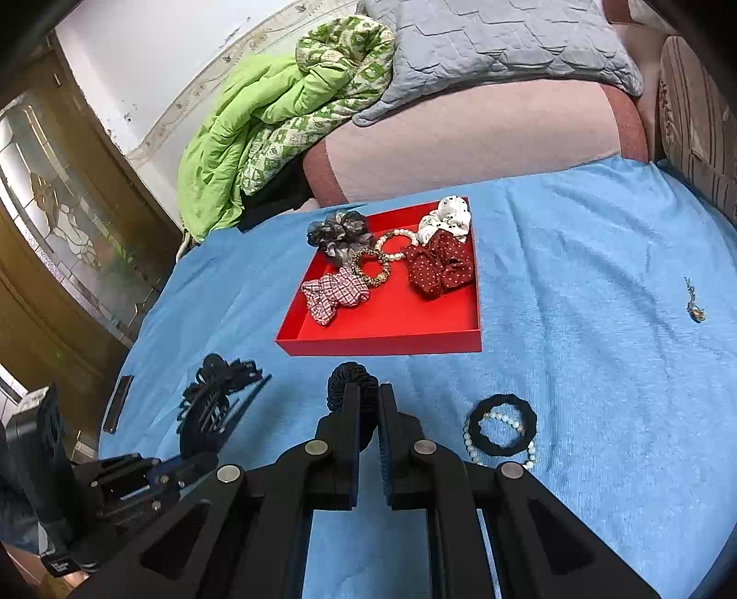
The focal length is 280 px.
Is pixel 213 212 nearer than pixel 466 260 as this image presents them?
No

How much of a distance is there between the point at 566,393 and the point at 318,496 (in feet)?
0.732

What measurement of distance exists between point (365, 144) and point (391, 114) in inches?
3.33

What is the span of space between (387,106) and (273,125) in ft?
1.052

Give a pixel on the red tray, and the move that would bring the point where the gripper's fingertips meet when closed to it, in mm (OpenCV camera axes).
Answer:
[392,343], offset (27, -11, 148)

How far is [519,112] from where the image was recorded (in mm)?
359

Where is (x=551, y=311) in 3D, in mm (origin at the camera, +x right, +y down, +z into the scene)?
(191, -7, 243)

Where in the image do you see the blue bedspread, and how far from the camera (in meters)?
(576,258), 0.259 meters

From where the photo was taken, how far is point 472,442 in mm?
202

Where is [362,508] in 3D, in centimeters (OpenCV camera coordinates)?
(-0.1, 16.1, 19.9)

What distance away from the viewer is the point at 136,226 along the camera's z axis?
2.969ft

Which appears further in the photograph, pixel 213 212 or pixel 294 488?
pixel 213 212

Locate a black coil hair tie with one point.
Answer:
[350, 373]

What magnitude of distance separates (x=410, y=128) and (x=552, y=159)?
0.943ft

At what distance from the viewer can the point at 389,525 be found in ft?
0.595

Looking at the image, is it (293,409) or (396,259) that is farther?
(396,259)

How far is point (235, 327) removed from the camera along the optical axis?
445mm

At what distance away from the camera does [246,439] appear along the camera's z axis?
0.958 feet

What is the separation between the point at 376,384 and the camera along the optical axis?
0.130 meters

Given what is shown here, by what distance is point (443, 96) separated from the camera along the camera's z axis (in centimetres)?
40.5
